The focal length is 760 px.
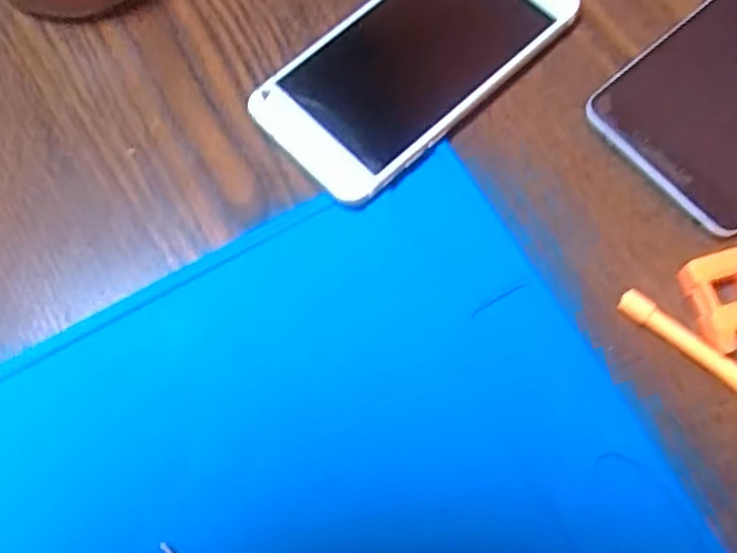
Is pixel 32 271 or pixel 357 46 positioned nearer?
pixel 32 271

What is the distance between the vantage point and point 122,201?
301 mm

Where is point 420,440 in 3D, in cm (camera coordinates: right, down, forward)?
(1.9, 5.8, 27.5)

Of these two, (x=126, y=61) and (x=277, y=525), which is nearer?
(x=277, y=525)

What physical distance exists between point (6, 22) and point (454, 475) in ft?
0.87

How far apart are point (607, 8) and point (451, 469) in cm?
20.5

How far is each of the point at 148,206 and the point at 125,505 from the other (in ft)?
0.36

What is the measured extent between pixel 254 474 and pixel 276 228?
9.0cm

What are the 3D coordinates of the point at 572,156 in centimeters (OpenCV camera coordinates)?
(8.1, -4.8, 29.9)

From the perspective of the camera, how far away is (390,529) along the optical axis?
0.873 ft

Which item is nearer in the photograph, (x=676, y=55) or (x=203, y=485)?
(x=203, y=485)

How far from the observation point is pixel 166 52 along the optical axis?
0.32 meters

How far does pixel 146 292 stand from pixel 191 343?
0.99 inches

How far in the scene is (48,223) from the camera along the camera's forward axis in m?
0.30

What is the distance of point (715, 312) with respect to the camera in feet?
0.88

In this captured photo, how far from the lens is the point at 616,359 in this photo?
0.28 metres

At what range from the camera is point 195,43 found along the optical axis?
1.049ft

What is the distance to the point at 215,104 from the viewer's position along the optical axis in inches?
12.27

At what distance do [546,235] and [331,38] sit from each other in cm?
12.1

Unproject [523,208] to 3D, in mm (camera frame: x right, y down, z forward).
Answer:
(60, -26, 292)

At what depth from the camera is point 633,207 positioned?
11.51 inches
